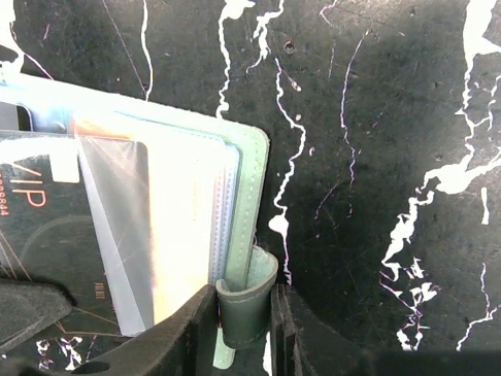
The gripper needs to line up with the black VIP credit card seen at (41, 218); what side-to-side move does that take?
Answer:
Left by 2.8 inches.
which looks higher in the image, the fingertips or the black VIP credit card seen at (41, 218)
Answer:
The black VIP credit card seen at (41, 218).
